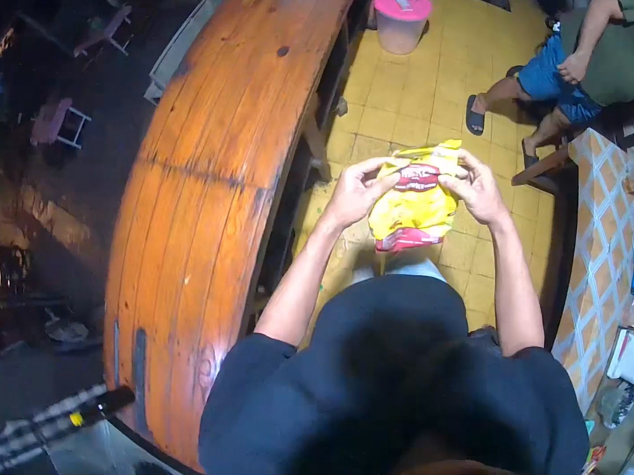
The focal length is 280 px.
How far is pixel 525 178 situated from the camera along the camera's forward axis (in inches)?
47.07

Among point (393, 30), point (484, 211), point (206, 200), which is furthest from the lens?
point (393, 30)

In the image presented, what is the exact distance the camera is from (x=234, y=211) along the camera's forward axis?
694 millimetres

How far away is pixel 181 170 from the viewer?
72.5cm

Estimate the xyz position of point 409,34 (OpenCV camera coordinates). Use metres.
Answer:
(0.587, -1.365, 1.379)

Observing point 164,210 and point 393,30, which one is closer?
point 164,210

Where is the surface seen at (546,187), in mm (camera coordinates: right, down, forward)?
(1314, -290, 1146)

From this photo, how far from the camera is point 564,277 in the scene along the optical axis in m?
0.94

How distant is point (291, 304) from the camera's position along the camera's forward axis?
0.40 m

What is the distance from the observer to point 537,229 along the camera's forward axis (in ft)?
4.04

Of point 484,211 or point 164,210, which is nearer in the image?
point 484,211

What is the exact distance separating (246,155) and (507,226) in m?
0.63

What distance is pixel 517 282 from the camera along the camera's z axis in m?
0.33

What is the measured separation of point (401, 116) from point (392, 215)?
1.28 meters

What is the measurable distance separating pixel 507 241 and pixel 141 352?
38.15 inches

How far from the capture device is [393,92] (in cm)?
145.0

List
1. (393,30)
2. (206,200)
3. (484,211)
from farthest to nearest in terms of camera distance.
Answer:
(393,30) → (206,200) → (484,211)

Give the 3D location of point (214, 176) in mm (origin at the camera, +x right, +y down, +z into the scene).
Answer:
(-286, -167, 708)

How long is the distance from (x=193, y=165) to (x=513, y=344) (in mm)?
860

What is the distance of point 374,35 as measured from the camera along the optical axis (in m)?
1.43

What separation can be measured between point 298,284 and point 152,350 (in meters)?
0.61

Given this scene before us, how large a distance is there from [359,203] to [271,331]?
23.1 centimetres
